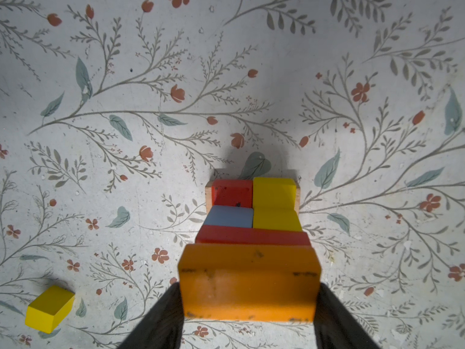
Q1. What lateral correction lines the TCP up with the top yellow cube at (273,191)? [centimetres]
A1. Close to 1.8 cm to the right.

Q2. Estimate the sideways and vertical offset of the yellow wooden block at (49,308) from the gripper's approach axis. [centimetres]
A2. Shift 19.1 cm to the left and 10.6 cm down.

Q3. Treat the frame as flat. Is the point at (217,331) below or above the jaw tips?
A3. In the frame, the point at (217,331) is below the jaw tips.

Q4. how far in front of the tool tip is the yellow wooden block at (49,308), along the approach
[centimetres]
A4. 6.2 cm.

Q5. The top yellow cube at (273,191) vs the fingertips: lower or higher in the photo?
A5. The top yellow cube at (273,191) is higher in the photo.

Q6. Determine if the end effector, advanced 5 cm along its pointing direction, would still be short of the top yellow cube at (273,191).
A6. yes

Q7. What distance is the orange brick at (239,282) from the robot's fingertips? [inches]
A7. About 0.6 in straight-line.

